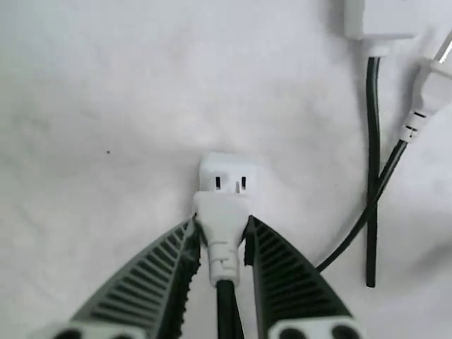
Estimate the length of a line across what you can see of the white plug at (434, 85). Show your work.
Actual size ≈ 4.0 cm
Edge pixels: (423, 126), (449, 33)
Size in the image = sqrt((449 - 423)^2 + (126 - 33)^2) = 97 px
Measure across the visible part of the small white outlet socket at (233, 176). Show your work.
Actual size ≈ 3.0 cm
Edge pixels: (200, 166), (257, 184)
Size in the image = sqrt((257 - 200)^2 + (184 - 166)^2) = 60 px
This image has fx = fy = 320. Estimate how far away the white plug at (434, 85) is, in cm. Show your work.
Distance from the camera = focal length * actual size / size in the image = 320 * 4.0 / 97 = 13.2 cm
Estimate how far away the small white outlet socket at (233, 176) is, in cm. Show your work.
Distance from the camera = focal length * actual size / size in the image = 320 * 3.0 / 60 = 16.0 cm
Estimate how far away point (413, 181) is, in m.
0.160
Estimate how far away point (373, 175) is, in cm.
16.3
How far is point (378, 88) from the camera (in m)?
0.151
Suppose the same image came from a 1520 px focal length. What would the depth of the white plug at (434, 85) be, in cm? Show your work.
Distance from the camera = focal length * actual size / size in the image = 1520 * 4.0 / 97 = 62.7 cm
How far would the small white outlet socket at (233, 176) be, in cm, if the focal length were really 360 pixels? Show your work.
Distance from the camera = focal length * actual size / size in the image = 360 * 3.0 / 60 = 18.0 cm
